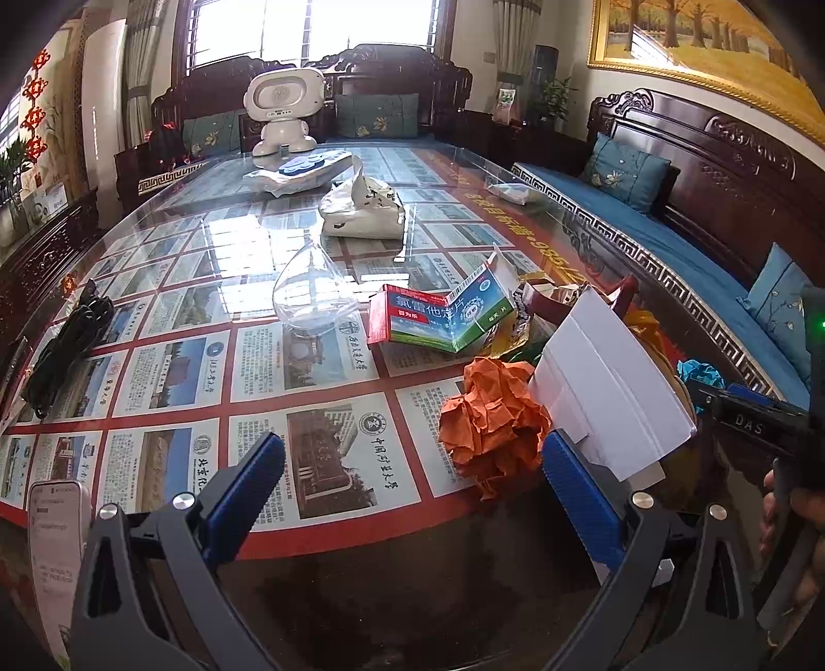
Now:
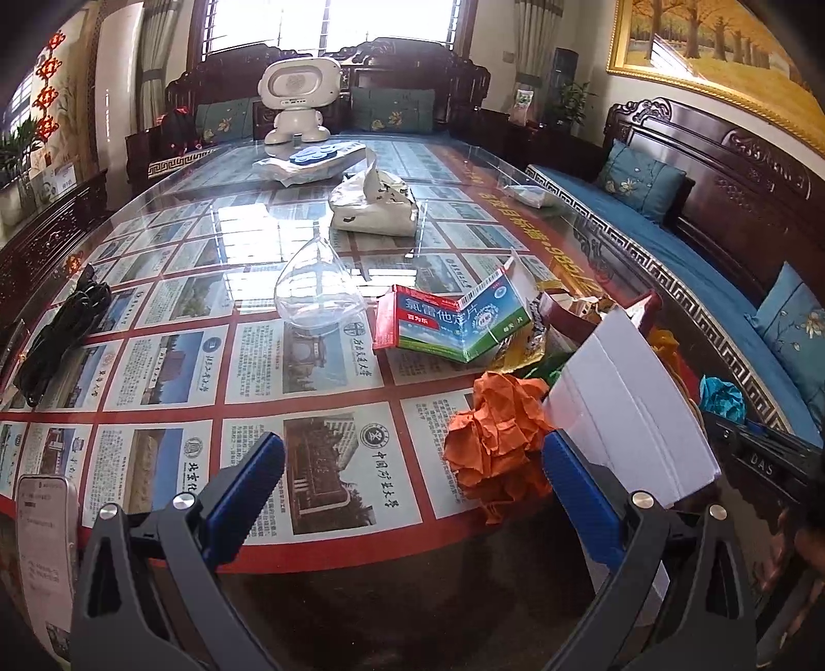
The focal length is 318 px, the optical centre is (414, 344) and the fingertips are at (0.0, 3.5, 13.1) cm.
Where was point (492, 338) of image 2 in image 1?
[479, 329]
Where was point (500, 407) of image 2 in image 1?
[488, 388]
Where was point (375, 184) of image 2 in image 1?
[362, 190]
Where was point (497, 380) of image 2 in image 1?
[484, 364]
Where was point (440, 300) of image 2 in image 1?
[429, 297]
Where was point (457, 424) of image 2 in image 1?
[448, 406]
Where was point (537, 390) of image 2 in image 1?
[523, 372]
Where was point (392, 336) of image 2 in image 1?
[385, 331]
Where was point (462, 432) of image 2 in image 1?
[453, 413]
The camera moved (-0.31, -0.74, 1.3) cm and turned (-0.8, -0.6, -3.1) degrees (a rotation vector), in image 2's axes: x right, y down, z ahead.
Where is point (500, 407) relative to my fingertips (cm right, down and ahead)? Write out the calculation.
Match in image 1: (488, 388)
Lens distortion: too large to triangulate
Estimated depth ≈ 13.9 cm
Right of the camera ≈ 3.9 cm
Down from the camera ≈ 2.9 cm
From the fingertips = (right, down, depth) - fingertips = (3.9, 2.9, 13.9) - (0.0, 3.5, 13.1) = (3.9, -0.6, 0.8) cm
Between the fingers? maybe
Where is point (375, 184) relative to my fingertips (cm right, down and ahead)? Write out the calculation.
Match in image 1: (362, 190)
Lens distortion: small
Without the rotation = (362, 190) rotated by (0.8, 0.6, 3.1) degrees = (374, 182)
Parallax in y = 182 - 184 = -2 px, too small to triangulate
Estimated depth ≈ 29.8 cm
Right of the camera ≈ -4.0 cm
Down from the camera ≈ -16.7 cm
From the fingertips = (right, down, depth) - fingertips = (-4.0, -16.7, 29.8) - (0.0, 3.5, 13.1) = (-4.0, -20.2, 16.7) cm
Between the fingers? no
